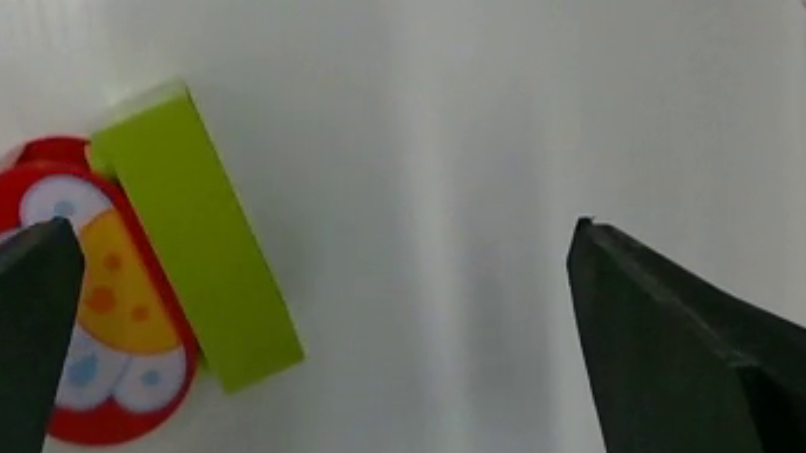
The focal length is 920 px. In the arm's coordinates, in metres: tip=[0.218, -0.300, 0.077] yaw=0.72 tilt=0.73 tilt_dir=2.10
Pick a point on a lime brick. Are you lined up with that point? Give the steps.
Lime brick: pixel (196, 238)
Where the gripper would land if lowered vertically: (281, 164)
Gap right in the image ≈ -0.020 m
Gap up in the image ≈ -0.009 m
Image right, in the arm's axes = (cos(yaw), sin(yaw)) = (cos(0.72), sin(0.72)) = (0.752, 0.659)
Image up, in the arm's axes = (-sin(yaw), cos(yaw)) = (-0.659, 0.752)
Move = gap right * image right + gap up * image up = -0.020 * (0.752, 0.659) + (-0.009) * (-0.659, 0.752) = (-0.009, -0.020) m
Target = tip + move = (0.218, -0.300) + (-0.009, -0.020) = (0.209, -0.320) m
Length of the move = sqrt((-0.009)^2 + (-0.020)^2) = 0.022 m
Lined up (within 0.02 m)? 0.022 >= 0.02, so no
